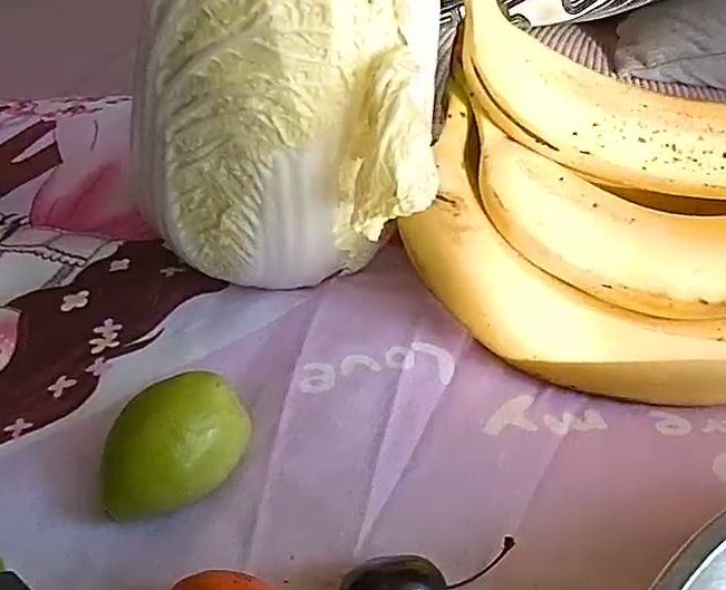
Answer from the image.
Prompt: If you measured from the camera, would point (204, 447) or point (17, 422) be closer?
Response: point (204, 447)

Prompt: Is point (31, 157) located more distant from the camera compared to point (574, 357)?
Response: yes

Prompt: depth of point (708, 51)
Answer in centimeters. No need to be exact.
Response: 47 centimeters

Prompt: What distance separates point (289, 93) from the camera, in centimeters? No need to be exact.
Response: 21 centimeters

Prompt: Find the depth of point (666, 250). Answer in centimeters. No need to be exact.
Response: 22 centimeters

